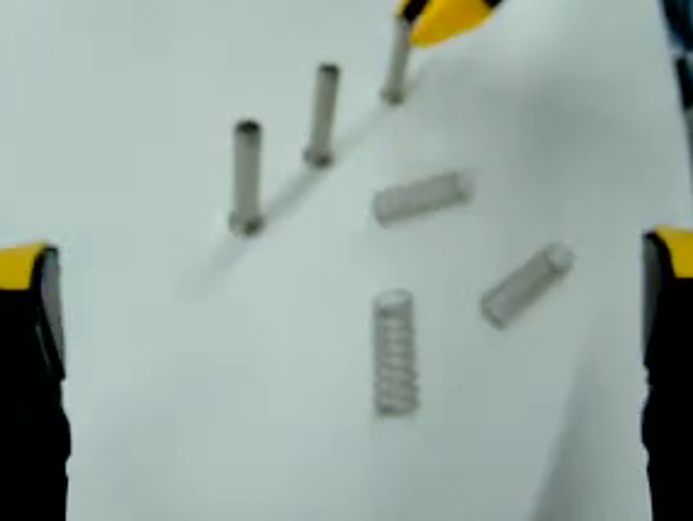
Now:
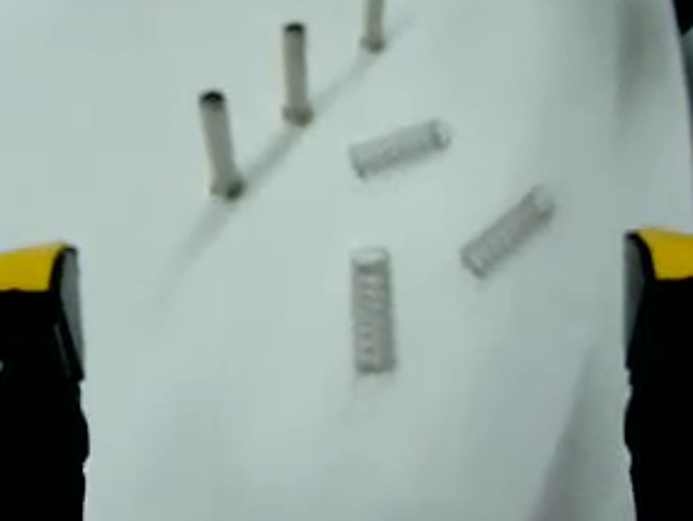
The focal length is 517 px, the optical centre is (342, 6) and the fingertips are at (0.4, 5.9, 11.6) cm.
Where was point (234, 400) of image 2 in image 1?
[249, 434]
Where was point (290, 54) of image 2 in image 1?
[321, 95]
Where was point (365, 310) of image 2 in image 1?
[386, 353]
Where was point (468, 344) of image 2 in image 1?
[486, 389]
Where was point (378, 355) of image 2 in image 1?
[399, 398]
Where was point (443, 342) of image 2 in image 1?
[462, 386]
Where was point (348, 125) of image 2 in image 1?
[370, 171]
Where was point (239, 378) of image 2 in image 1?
[255, 412]
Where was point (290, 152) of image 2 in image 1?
[310, 193]
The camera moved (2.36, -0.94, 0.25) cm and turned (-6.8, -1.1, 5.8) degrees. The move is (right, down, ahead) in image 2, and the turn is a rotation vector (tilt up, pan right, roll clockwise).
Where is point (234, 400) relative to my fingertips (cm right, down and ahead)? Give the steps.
Match in image 1: (249, 434)
Lens distortion: too large to triangulate
Depth ≈ 14.2 cm
Right of the camera ≈ -3.9 cm
Down from the camera ≈ 14.0 cm
Offset = (right, down, depth) − fingertips = (-3.9, 14.0, 14.2) − (0.4, 5.9, 11.6) = (-4.3, 8.1, 2.6) cm
Would closing now pinch that exact spot? no
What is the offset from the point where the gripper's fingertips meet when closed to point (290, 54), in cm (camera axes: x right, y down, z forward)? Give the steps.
Match in image 1: (321, 95)
Lens distortion: small
Corrected for the turn = (321, 95) rotated by (6.8, 1.1, -5.8) degrees = (337, 34)
Parallax in x = 337 − 290 = 47 px
Pixels from centre = 337 − 342 = -5 px
Depth = (focal length × move right − pixels from centre × move ahead) ÷ parallax = (517 × 2.36 − (-5) × 0.25) ÷ 47 = (1220.12 − (-1.25)) ÷ 47 = 1221.37 ÷ 47 = 26.0 cm
Right of the camera = (x − centre x) × depth ÷ focal length = (290 − 342) × 26.0 ÷ 517 = -2.6 cm
Down from the camera = (y − centre y) × depth ÷ focal length = (54 − 6) × 26.0 ÷ 517 = 2.4 cm
Offset = (right, down, depth) − fingertips = (-2.6, 2.4, 26.0) − (0.4, 5.9, 11.6) = (-3.0, -3.5, 14.4) cm
Would closing now pinch that exact spot? no
